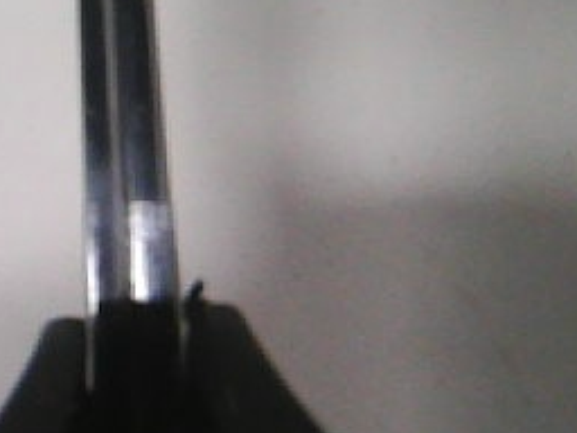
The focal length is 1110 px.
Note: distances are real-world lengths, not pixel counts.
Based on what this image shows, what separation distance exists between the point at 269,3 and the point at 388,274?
42 mm

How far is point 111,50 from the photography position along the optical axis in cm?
11.0

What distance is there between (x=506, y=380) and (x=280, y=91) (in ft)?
0.163

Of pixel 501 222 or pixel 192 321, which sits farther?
pixel 501 222

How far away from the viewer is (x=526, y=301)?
0.522ft

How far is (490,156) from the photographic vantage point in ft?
0.523

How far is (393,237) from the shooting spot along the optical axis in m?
0.161

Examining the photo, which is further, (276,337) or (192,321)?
(276,337)

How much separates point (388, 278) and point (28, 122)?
0.058m

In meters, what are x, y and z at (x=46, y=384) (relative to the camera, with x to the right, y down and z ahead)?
(-0.021, 0.015, 0.097)

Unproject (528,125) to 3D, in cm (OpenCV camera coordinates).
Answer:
(3.3, -1.3, 15.9)

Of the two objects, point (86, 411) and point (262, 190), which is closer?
point (86, 411)

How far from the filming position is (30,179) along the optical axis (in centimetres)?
16.6

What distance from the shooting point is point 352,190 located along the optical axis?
0.530 ft

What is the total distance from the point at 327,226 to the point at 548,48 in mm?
39

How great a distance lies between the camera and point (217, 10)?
0.163m

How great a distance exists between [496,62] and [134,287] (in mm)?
72

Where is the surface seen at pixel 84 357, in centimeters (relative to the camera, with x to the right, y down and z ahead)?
(-1.9, 1.3, 10.2)

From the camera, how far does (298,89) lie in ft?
0.532

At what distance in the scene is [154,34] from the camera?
0.372ft

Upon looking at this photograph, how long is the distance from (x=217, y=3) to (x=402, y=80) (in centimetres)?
2.9
